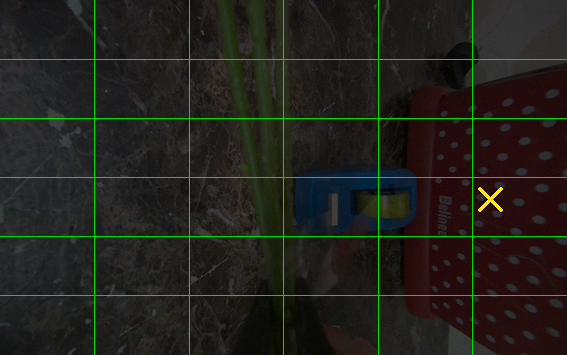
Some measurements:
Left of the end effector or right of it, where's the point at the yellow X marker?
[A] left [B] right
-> [B]
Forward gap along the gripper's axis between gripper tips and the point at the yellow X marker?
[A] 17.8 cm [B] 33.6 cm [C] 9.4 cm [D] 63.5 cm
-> [C]
